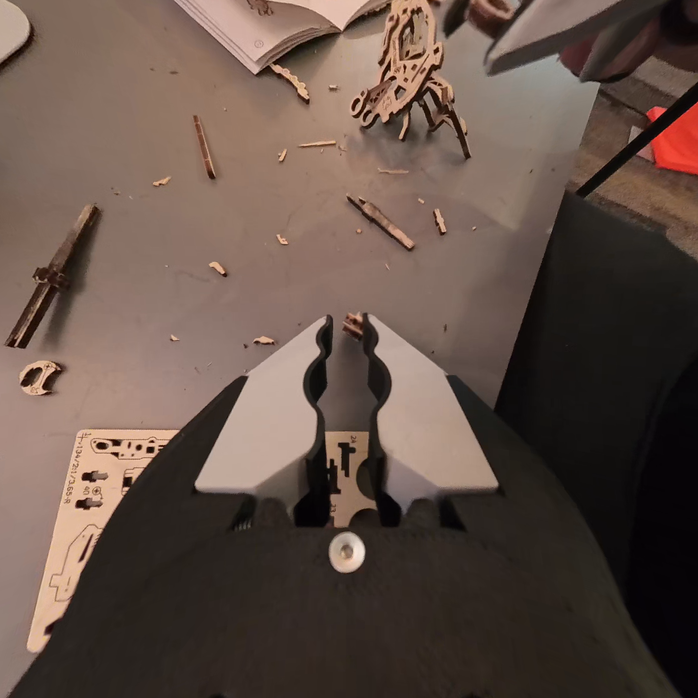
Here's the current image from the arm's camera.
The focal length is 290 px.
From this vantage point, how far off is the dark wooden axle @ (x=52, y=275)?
15.5 cm
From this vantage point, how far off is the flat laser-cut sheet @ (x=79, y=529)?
13.6 cm
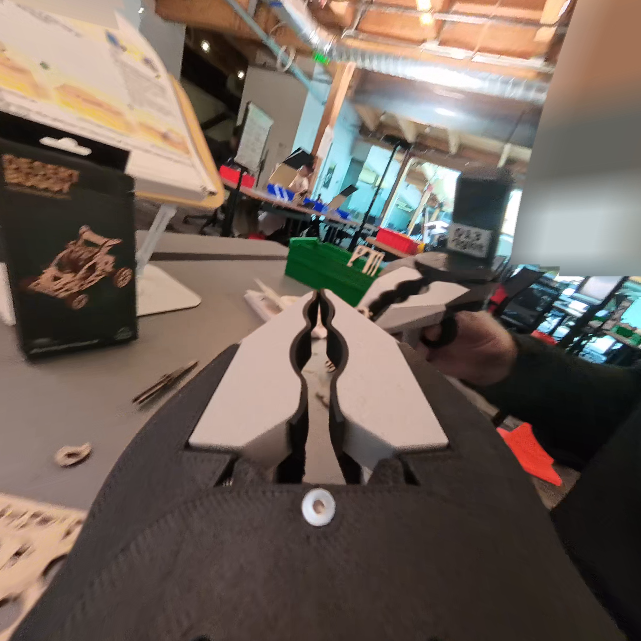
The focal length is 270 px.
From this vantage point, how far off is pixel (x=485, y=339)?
26.1 cm
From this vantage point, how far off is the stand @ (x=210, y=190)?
42.9 cm
